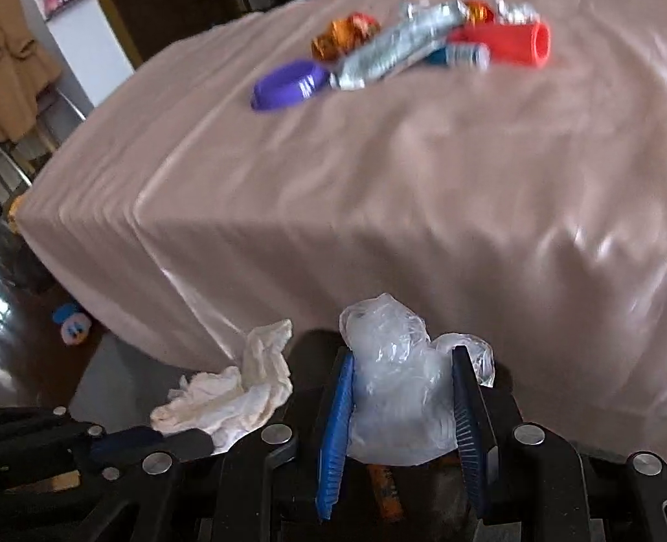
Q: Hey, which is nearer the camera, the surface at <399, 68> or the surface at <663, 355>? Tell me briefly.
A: It's the surface at <663, 355>.
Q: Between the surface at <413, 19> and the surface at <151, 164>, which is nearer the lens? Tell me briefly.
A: The surface at <413, 19> is closer.
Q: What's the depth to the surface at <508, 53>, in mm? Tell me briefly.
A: It's roughly 253 mm from the lens.
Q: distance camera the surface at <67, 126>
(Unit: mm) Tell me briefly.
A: 1587 mm, roughly.
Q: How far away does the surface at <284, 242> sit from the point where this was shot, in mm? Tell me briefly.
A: 233 mm or so.
